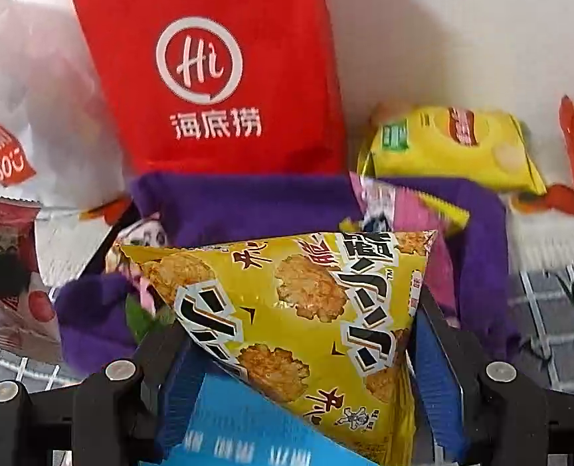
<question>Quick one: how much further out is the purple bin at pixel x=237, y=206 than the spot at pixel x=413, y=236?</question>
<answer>0.292 m</answer>
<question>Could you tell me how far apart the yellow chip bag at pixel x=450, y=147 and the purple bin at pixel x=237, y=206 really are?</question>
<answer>0.219 m</answer>
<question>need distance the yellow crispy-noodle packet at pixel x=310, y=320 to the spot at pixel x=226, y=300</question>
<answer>0.020 m</answer>
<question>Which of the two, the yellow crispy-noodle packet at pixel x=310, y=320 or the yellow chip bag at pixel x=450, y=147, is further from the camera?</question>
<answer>the yellow chip bag</answer>
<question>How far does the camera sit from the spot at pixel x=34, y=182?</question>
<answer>0.416 m</answer>
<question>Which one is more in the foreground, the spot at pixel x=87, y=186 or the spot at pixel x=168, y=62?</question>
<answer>the spot at pixel x=168, y=62</answer>
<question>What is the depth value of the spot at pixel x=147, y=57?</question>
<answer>0.339 m</answer>
